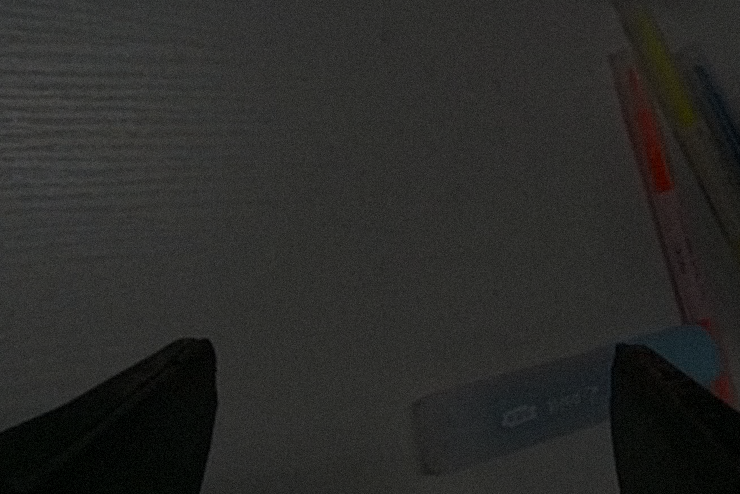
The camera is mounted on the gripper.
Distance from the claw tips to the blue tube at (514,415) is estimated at 12.0 cm.
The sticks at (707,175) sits 21.7 cm from the gripper's fingertips.
